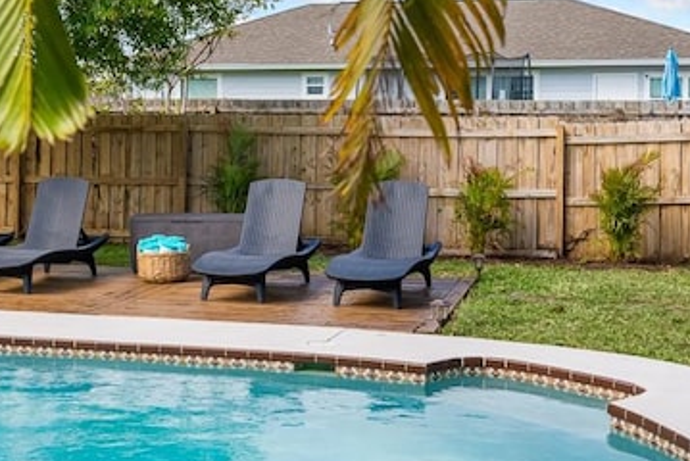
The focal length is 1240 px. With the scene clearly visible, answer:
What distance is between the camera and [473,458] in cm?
740

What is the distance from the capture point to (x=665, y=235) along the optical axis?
14.7 m

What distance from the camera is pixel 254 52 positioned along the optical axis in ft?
85.8

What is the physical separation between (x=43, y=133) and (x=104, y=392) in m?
6.19

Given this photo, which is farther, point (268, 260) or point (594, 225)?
point (594, 225)

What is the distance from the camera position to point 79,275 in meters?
13.3

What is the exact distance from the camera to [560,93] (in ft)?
82.8

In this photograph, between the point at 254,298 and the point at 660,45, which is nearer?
the point at 254,298

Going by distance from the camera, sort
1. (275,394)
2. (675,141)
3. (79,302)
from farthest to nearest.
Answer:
(675,141) → (79,302) → (275,394)

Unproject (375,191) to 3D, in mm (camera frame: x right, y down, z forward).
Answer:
(68, -88, 2786)

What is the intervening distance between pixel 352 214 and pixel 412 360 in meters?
5.80

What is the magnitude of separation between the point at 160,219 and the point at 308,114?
3.58 m

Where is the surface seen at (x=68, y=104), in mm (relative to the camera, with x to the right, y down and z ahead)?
(-609, -276, 2698)

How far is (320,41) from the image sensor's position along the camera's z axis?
26.2 metres

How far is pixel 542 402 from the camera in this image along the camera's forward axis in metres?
8.20

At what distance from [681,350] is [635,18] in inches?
746

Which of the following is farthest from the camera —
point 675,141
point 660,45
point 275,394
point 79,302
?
point 660,45

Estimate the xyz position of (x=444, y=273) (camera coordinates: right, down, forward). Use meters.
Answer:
(1.07, 0.46, 13.52)

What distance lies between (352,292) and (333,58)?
13871mm

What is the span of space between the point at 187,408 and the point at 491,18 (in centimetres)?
586

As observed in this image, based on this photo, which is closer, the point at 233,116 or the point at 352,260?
the point at 352,260

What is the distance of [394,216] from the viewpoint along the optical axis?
462 inches

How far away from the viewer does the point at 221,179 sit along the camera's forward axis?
15.7m
